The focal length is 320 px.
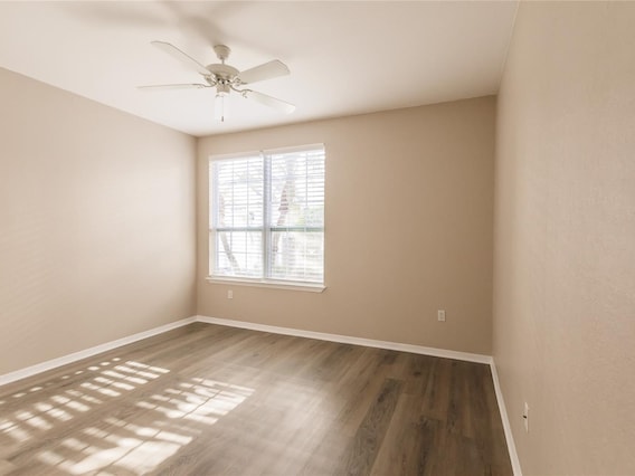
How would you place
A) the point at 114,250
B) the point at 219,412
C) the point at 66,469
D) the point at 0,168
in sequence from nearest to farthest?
the point at 66,469
the point at 219,412
the point at 0,168
the point at 114,250

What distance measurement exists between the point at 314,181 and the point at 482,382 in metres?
2.75

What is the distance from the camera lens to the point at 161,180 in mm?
4206

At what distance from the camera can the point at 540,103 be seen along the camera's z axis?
4.31ft

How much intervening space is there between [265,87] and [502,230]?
8.05 feet

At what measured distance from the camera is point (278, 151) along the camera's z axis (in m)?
4.11

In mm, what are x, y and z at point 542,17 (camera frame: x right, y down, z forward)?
(939, -919, 1276)

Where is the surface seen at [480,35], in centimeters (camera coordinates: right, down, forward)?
(114, -141, 216)

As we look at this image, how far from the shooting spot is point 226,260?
465cm

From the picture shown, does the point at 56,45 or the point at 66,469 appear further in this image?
the point at 56,45

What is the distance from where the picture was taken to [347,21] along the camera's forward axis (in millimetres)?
2071

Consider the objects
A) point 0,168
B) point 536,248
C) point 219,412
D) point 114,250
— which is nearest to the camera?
point 536,248

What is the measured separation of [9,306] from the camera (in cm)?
284

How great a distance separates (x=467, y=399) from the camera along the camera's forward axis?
95.0 inches

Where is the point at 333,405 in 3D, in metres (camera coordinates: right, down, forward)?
(0.13, 1.27, 2.39)

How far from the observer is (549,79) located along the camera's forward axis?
1172 millimetres

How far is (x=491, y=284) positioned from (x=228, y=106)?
3.32 meters

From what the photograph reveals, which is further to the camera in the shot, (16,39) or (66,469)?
(16,39)

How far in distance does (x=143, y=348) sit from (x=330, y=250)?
2373mm

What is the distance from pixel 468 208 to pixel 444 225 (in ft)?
0.94

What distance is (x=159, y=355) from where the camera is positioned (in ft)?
11.2

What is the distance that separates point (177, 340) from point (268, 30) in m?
3.45
